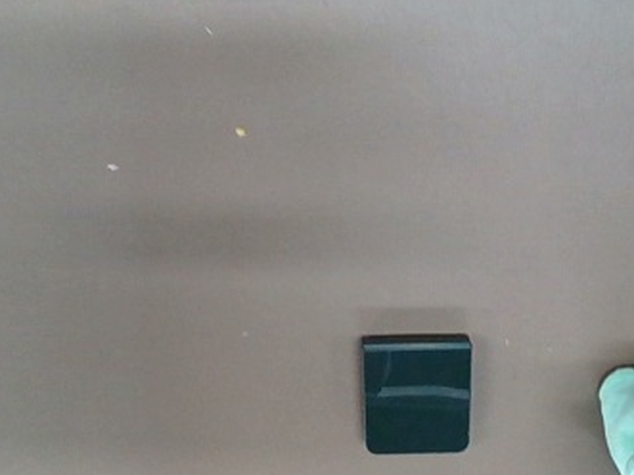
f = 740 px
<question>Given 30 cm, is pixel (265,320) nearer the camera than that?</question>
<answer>No.</answer>
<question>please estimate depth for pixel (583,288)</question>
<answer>Approximately 47.1 cm.</answer>
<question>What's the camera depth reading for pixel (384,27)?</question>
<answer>Maybe 43.1 cm.</answer>
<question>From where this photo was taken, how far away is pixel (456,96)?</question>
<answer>Somewhere near 44.0 cm.</answer>
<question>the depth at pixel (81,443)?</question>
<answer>About 53.2 cm from the camera.</answer>
